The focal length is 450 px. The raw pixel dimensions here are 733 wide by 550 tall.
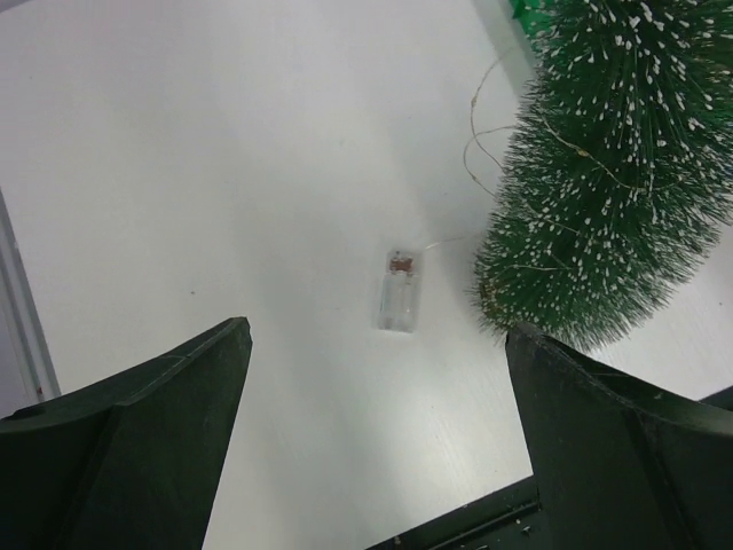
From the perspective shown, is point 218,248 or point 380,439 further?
point 218,248

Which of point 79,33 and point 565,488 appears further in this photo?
point 79,33

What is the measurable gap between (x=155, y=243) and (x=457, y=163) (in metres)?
0.331

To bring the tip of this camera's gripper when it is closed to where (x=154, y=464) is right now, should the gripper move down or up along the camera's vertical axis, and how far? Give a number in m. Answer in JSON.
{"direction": "down", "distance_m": 0.018}

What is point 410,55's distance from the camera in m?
0.493

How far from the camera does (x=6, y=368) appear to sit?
469 mm

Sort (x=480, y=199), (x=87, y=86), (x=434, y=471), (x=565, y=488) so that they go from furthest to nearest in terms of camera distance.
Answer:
(x=87, y=86), (x=480, y=199), (x=434, y=471), (x=565, y=488)

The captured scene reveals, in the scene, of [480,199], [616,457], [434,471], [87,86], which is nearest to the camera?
[616,457]

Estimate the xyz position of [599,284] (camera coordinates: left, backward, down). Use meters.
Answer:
(-0.130, -0.255, 0.005)

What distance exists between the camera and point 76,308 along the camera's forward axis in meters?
0.466

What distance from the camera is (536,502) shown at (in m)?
0.415

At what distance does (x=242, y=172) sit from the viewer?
0.481 m

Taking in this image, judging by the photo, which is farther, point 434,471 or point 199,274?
point 199,274

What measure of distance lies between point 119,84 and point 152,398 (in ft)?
1.777

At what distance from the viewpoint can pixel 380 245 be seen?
0.461 metres

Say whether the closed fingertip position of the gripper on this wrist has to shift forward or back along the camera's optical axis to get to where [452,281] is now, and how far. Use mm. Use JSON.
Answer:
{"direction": "forward", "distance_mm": 302}

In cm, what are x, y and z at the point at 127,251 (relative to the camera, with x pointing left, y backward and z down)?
(26.0, -47.3, -2.6)

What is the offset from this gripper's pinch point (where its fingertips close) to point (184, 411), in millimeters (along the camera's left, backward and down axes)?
(44, 48, 12)

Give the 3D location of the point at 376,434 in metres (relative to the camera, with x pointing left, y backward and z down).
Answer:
(-0.004, -0.431, 0.153)

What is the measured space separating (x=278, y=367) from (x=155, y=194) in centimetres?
23.2

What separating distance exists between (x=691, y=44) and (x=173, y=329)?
0.458m

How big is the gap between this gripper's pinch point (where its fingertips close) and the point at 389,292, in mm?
297

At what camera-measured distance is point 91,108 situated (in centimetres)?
50.2

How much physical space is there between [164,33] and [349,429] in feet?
1.600

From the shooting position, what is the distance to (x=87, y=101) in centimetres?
50.3

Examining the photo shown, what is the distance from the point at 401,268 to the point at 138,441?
371 millimetres

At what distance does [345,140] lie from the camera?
481 mm
